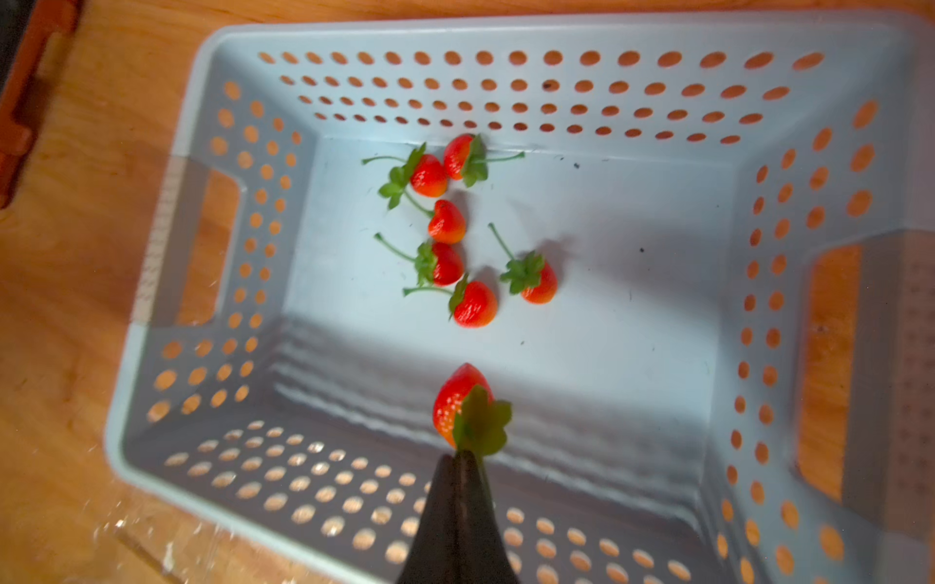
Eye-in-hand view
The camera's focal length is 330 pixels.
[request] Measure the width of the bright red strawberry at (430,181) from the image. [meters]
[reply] 0.022 meters, roughly.
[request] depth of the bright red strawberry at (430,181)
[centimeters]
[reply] I'd say 20.3 centimeters.
